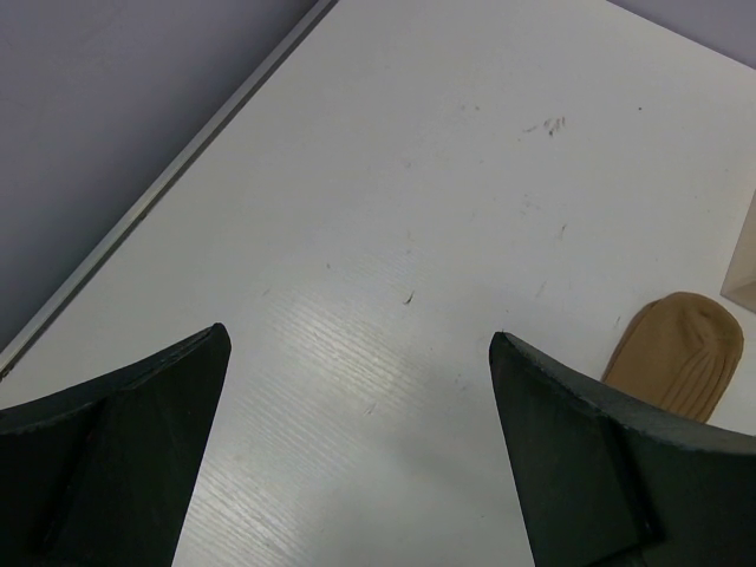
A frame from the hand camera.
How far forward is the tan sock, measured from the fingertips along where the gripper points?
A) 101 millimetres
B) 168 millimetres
A) 101 millimetres
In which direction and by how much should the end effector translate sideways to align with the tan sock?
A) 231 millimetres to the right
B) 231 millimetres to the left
A) 231 millimetres to the right
